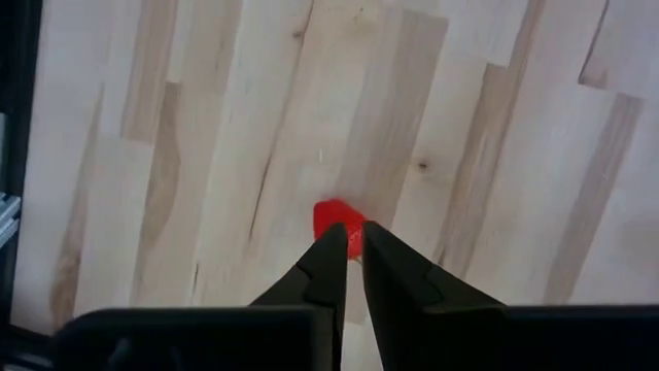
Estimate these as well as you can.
- Depth check: is point (236, 32) in front of point (219, 326) from the camera's point of view? Return a boolean.
= False
- How far back from the lens is point (474, 111) in millimetres? Digits only.
= 216
- is point (221, 224) further away than 500 millimetres from cam
Return a boolean.
= False
- What is the depth value of point (133, 130) in millimetres? Digits only.
= 239
- How far away from the viewer does point (483, 91) sit in millimetres? Digits only.
= 214
- What distance separates point (150, 35) from the camera in millimetres? Digits only.
= 229
